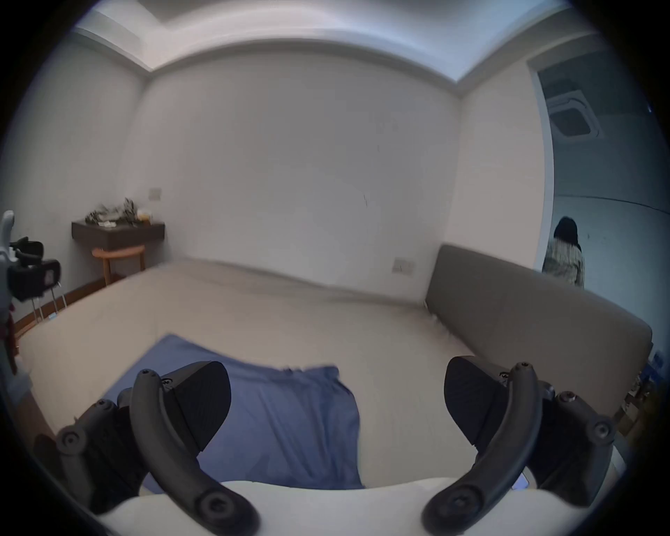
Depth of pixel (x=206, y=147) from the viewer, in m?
I'd say 1.145 metres.
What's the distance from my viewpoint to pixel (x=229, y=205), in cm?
Estimated at 128.2 centimetres.
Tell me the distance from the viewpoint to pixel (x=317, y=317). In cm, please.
Estimated at 98.0 centimetres.
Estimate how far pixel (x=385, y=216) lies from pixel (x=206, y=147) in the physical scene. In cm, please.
About 149.2 centimetres apart.
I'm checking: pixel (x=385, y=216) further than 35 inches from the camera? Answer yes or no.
yes
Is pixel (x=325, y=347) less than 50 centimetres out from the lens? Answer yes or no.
no
